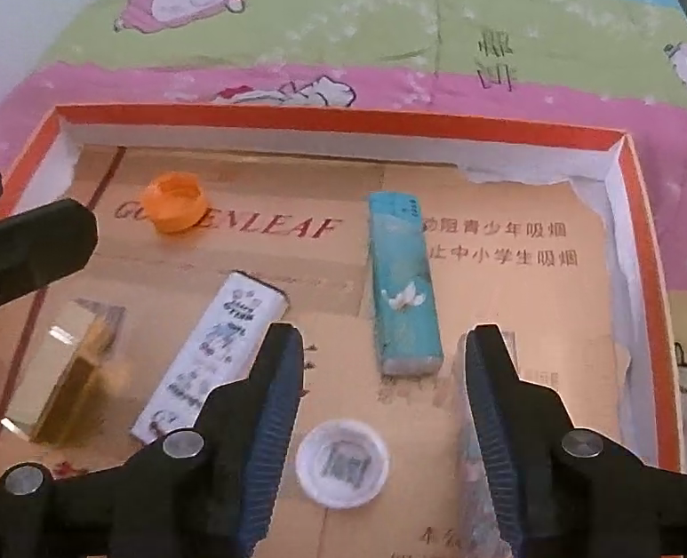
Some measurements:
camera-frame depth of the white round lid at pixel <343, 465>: 18cm
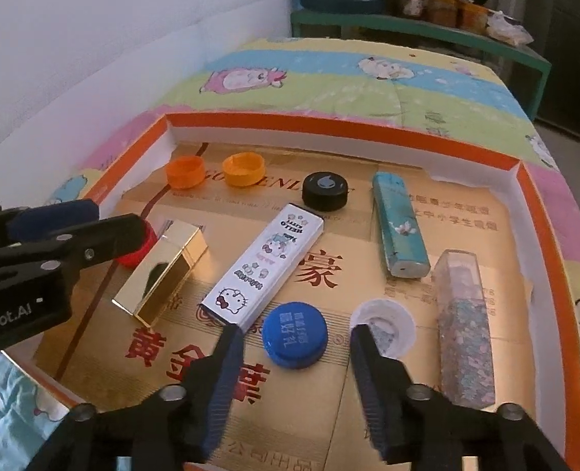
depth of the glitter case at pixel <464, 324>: 12cm
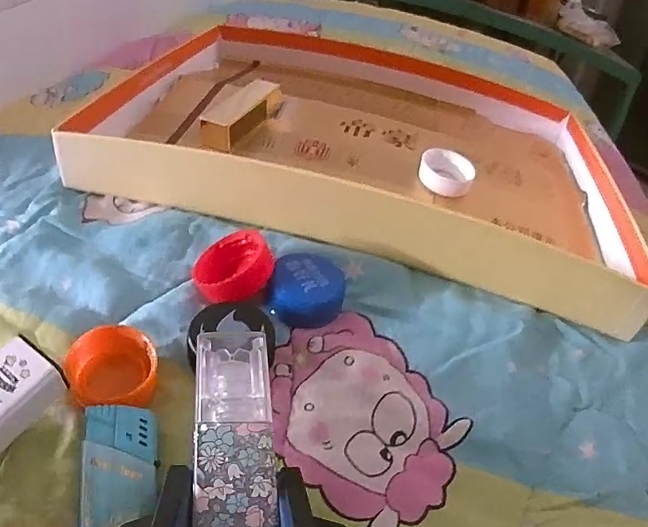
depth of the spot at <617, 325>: 20cm
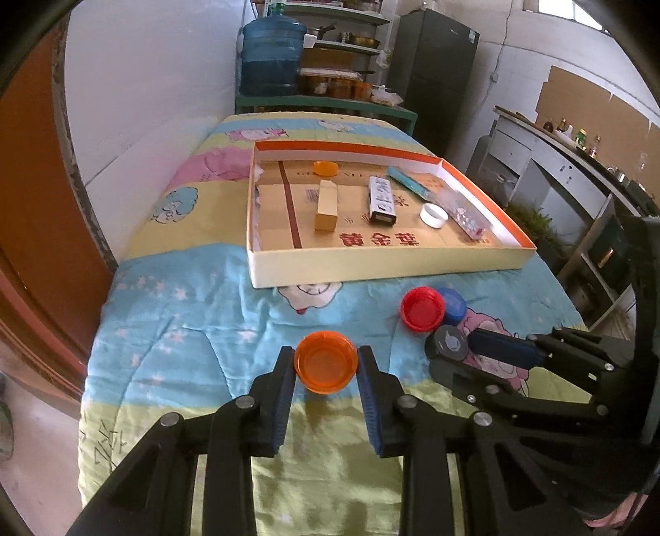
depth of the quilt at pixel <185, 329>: 14cm
